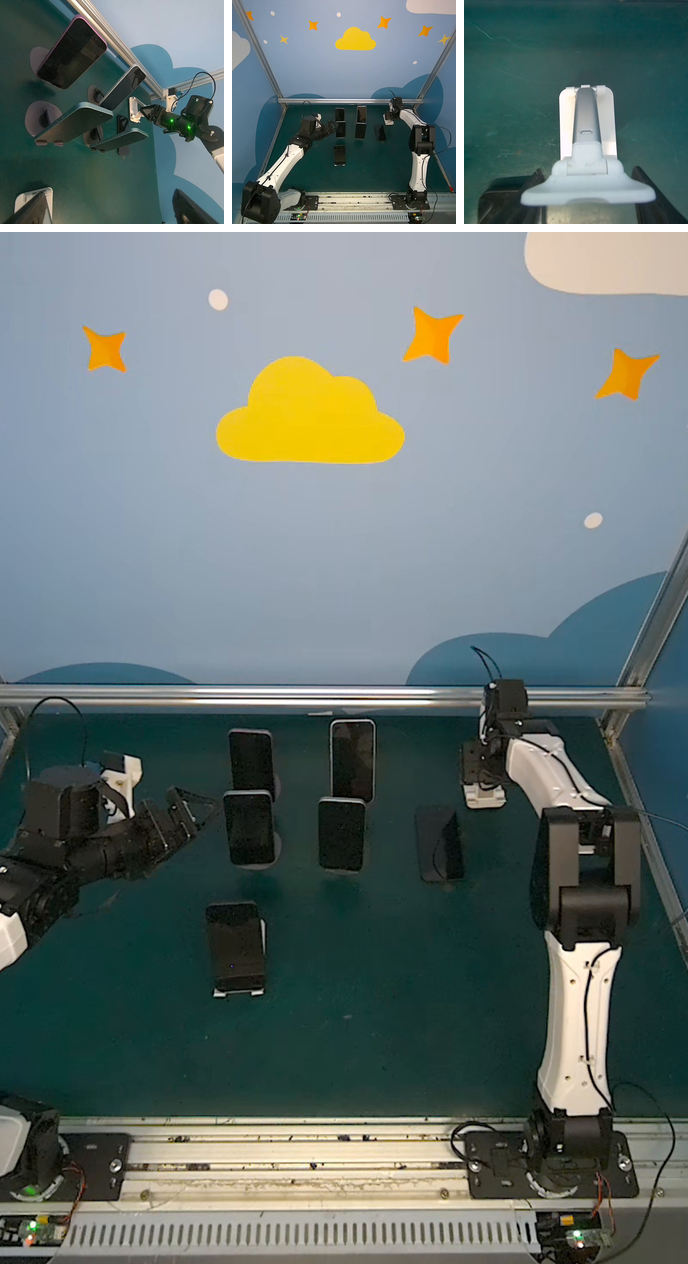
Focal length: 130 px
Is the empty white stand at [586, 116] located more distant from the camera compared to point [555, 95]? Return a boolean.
false
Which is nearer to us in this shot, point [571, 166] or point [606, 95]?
Point [571, 166] is in front.
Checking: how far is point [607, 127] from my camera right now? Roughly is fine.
About 14 cm from the camera.
